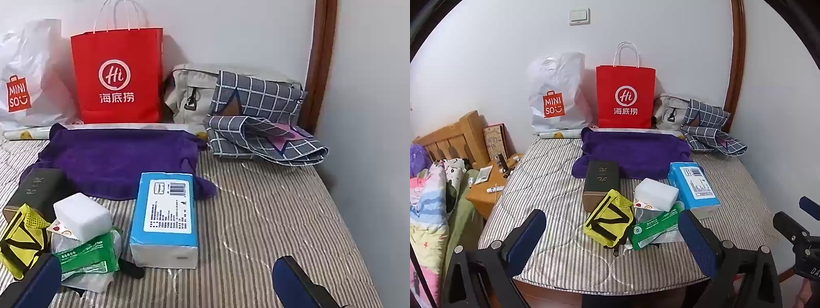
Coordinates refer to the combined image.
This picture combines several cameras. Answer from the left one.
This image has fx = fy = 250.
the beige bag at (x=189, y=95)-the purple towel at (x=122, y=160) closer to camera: the purple towel
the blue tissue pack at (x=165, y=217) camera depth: 34.9 cm
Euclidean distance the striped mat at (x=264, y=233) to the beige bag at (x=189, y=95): 41.5 cm
